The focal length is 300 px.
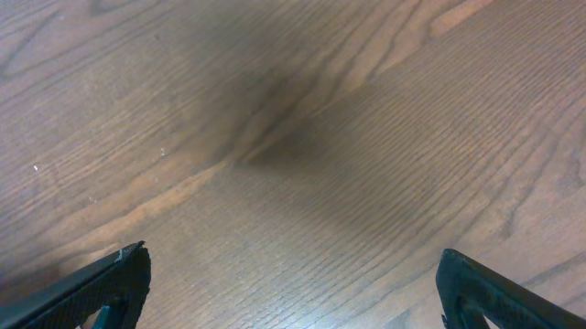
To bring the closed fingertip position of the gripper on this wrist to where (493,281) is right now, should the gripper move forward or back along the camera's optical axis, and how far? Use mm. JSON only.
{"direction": "back", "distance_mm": 23}

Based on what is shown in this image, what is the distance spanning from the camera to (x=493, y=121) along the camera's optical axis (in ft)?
0.883

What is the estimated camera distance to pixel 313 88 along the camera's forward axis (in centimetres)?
29.4

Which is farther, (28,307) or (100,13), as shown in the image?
(100,13)

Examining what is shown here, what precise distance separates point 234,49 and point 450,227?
10.60 inches

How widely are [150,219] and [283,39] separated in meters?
0.224

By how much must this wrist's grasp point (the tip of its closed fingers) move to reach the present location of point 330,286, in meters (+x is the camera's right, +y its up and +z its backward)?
(0.034, -0.069, -0.154)

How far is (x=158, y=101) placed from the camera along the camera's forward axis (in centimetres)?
30.8

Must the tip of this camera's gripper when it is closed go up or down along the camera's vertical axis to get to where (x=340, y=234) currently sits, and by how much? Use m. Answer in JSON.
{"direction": "down", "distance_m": 0.027}

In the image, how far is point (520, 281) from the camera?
9.29 inches

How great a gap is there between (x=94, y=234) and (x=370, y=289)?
10.13 inches

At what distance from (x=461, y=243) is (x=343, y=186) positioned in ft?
0.355

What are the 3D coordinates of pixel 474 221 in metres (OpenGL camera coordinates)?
(0.157, -0.050, -0.250)

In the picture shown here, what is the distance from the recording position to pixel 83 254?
27.6cm

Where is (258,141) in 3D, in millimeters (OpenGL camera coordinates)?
(-30, 21, -286)

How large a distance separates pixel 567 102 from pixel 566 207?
0.097 m

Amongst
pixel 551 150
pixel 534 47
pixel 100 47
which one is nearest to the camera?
pixel 551 150

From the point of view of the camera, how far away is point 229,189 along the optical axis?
27.8cm

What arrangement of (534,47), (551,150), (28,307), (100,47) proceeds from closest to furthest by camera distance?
(28,307) < (551,150) < (534,47) < (100,47)

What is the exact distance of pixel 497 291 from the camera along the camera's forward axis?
0.069 meters

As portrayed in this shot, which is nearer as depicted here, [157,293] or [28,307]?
[28,307]

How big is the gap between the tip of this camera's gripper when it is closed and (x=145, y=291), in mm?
46

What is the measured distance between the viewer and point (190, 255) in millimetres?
266

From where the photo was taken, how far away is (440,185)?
26.0 centimetres

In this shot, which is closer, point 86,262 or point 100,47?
point 86,262

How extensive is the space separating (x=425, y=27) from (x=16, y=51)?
45.7 cm

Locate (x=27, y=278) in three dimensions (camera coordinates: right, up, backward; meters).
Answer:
(-0.246, -0.108, -0.276)
